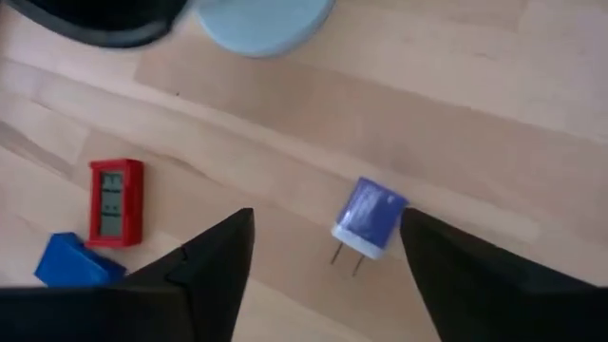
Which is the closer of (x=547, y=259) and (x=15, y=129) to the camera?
(x=547, y=259)

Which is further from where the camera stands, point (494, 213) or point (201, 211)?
point (201, 211)

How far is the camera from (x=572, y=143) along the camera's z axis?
0.517ft

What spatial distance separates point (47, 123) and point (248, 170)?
0.20 metres

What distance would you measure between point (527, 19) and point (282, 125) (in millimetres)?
153

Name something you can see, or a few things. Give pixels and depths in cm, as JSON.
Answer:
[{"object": "lavender plug-like block", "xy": [370, 218], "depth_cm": 15.5}]

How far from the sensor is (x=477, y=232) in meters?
0.17

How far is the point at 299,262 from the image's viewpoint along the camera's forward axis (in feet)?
0.63

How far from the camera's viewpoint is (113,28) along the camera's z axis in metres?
0.11

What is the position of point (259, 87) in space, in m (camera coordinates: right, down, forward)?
(-0.030, -0.056, 0.211)

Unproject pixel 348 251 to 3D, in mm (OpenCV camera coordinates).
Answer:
(27, 49, 184)

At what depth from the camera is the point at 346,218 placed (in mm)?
158

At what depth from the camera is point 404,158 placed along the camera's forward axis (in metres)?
0.18

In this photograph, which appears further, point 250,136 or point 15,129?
point 15,129

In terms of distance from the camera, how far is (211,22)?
21.5 centimetres

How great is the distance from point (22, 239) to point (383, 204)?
0.991ft

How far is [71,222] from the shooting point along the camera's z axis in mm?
247

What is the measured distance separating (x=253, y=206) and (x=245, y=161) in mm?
31
